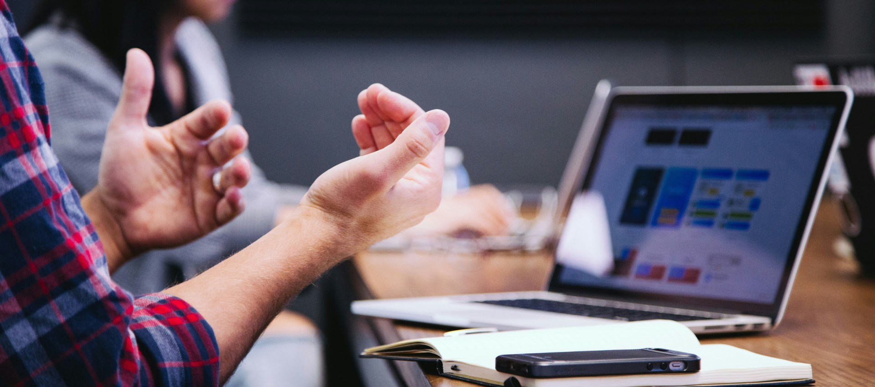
measured depth of the silver laptop seen at [674, 212]:
30.3 in
measured depth of the laptop keyboard seen at [590, 309]:
28.4 in
measured depth of the black smartphone seen at [599, 363]:
19.9 in
est. length of the black smartphone seen at [599, 363]:
4.3 in
